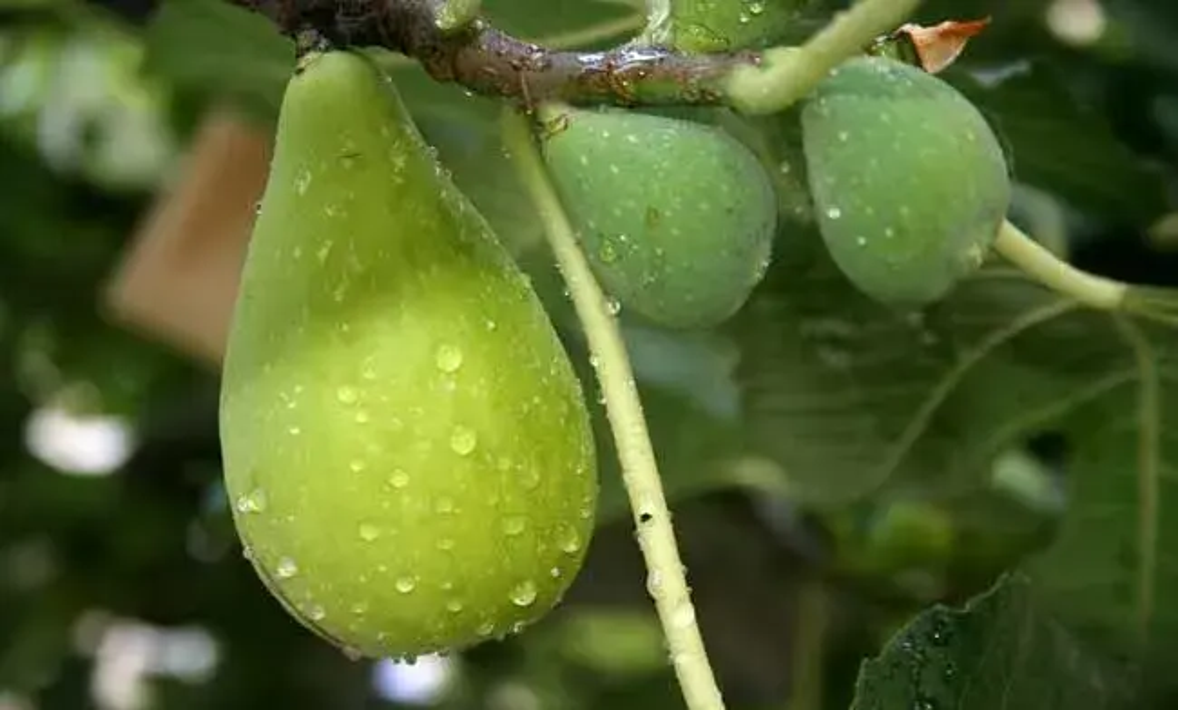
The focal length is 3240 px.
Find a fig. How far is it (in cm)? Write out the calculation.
Pixel: (394, 393)
Opposite edges: (323, 51), (448, 649)
Apparent size = √((448 - 323)² + (649 - 51)²) = 611 px
Real size ≈ 7.9 cm
Distance = focal length × real size / apparent size = 3240 × 7.9 / 611 = 41.9 cm
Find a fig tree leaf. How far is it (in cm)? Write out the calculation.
Pixel: (912, 377)
Opposite edges: (742, 392), (1173, 341)
Apparent size = √((1173 - 742)² + (392 - 341)²) = 434 px
Real size ≈ 7.7 cm
Distance = focal length × real size / apparent size = 3240 × 7.7 / 434 = 57.5 cm
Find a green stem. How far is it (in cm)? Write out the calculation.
Pixel: (1059, 272)
Opposite edges: (997, 239), (1122, 307)
Apparent size = √((1122 - 997)² + (307 - 239)²) = 142 px
Real size ≈ 2.0 cm
Distance = focal length × real size / apparent size = 3240 × 2.0 / 142 = 45.6 cm
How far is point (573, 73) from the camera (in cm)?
40.5
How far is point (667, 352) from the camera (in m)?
0.649
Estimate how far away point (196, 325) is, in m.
0.761
